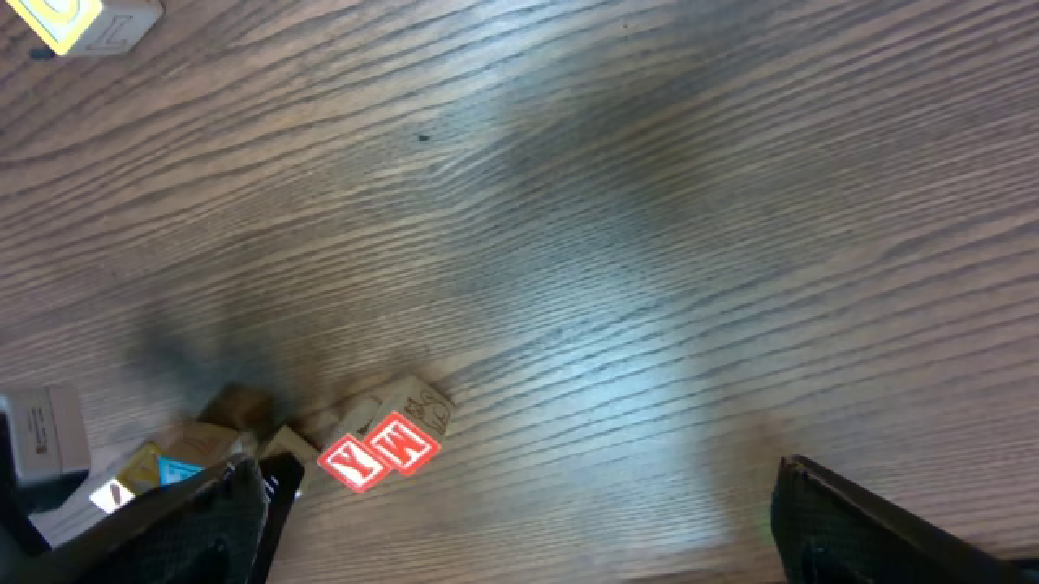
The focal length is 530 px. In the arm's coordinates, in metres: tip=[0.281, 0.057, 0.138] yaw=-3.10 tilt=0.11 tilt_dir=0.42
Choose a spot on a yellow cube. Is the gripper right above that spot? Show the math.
Yellow cube: at (85, 26)
Where the gripper would land: (552, 216)
Error right in the image ~ -0.166 m
Error up in the image ~ 0.073 m
Image right, in the arm's axes = (cos(yaw), sin(yaw)) = (cos(-3.10), sin(-3.10)) = (-0.999, -0.042)
Image up, in the arm's axes = (-sin(yaw), cos(yaw)) = (0.042, -0.999)
Move = error right * image right + error up * image up = -0.166 * (-0.999, -0.042) + 0.073 * (0.042, -0.999) = (0.169, -0.066) m
Target = tip + move = (0.281, 0.057) + (0.169, -0.066) = (0.450, -0.009) m
Length of the move = sqrt(0.169**2 + (-0.066)**2) = 0.181 m
Lined up (within 0.02 m)? 0.181 >= 0.02, so no
